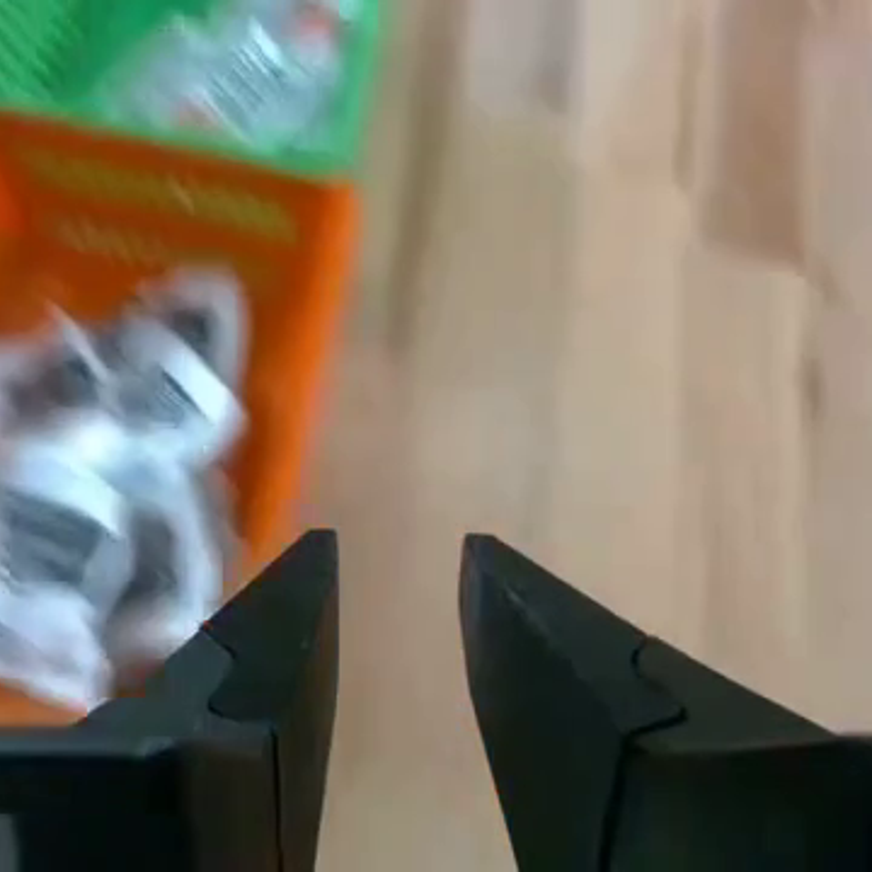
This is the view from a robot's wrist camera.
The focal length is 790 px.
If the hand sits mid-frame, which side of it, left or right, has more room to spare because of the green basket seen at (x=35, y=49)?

right

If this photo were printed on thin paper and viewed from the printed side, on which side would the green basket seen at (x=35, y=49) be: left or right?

left

